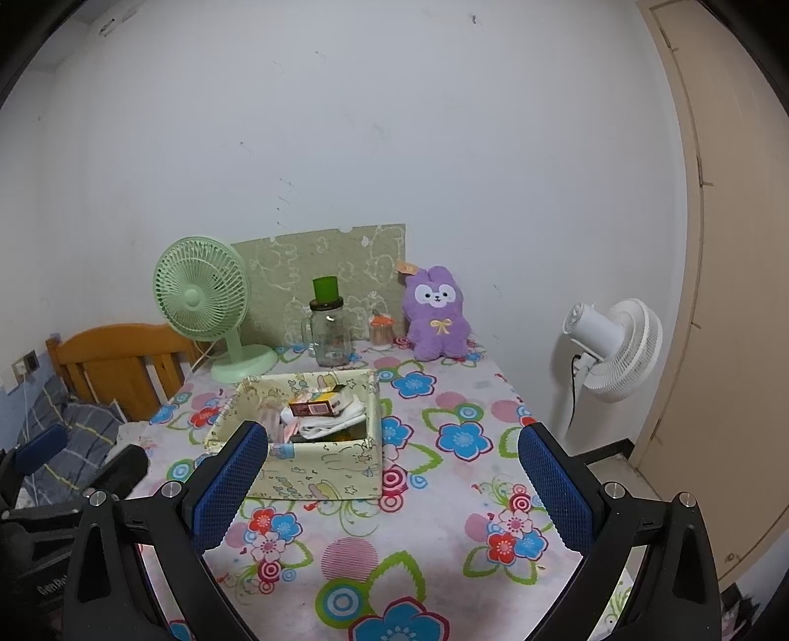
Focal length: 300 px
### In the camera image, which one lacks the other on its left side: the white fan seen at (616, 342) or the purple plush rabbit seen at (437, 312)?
The purple plush rabbit.

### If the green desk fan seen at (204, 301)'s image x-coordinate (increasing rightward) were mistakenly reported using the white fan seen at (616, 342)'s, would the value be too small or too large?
Too large.

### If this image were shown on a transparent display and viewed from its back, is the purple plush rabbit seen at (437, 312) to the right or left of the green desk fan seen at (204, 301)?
Left.

